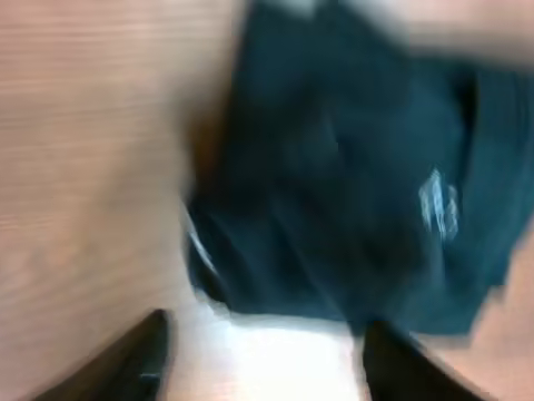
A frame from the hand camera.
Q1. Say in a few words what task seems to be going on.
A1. Handling or folding a piece of cloth

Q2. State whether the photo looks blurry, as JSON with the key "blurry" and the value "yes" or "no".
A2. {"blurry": "yes"}

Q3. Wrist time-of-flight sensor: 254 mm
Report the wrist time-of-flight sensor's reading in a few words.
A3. 254 mm

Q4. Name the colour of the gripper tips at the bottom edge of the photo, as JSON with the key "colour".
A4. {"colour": "black"}

Q5. How far forward is the garment at (378, 191), measured from the fingertips along where the gripper points (inches)? Number only.
A5. 3.6

